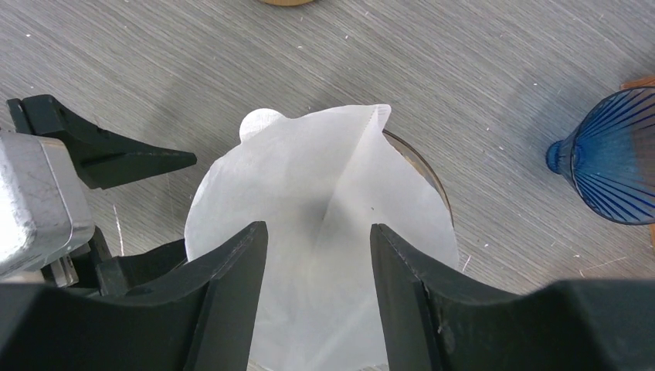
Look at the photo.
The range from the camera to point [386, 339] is 115 mm.
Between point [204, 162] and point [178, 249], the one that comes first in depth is point [178, 249].
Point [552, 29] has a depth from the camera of 295 mm.
